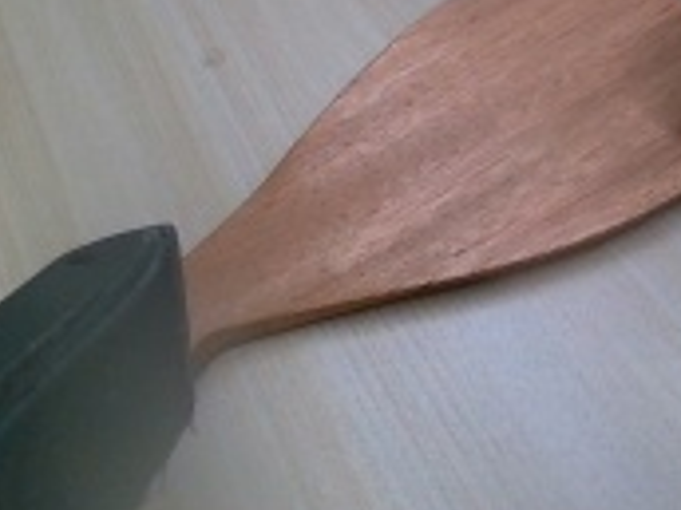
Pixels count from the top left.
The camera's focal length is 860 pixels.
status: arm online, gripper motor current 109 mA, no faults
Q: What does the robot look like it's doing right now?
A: It seems to be picking up or handling a flat wooden utensil.
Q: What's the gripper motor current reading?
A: The gripper motor current is 109 mA.
Q: I need to know: is the wooden spatula seen at (488, 148) over 300 millimetres from the camera? Return JSON.
A: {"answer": false}
Q: what's the real distance the wooden spatula seen at (488, 148) to the point at (564, 326)
In millimeters, please. Return JSON.
A: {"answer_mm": 42}
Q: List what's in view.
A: A reddish-brown wooden utensil, a dark gripper finger and a pale wood-grain surface.
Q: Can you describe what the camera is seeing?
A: A close-up, slightly blurry view of a reddish-brown wooden utensil with a flat, widening end on a pale wood-grain surface, with a dark gripper finger at the lower left.
